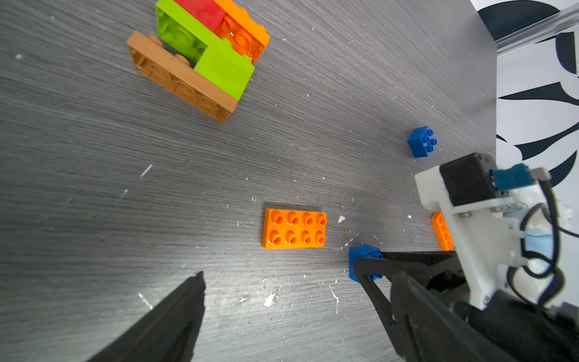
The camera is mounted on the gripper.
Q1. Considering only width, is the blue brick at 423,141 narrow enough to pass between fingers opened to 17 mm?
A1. nope

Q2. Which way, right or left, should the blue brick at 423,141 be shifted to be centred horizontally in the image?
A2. left

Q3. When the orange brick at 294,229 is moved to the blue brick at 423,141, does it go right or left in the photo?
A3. right

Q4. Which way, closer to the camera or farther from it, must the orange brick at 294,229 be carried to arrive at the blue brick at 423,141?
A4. farther

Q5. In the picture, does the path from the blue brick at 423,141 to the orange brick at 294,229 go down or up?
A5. down

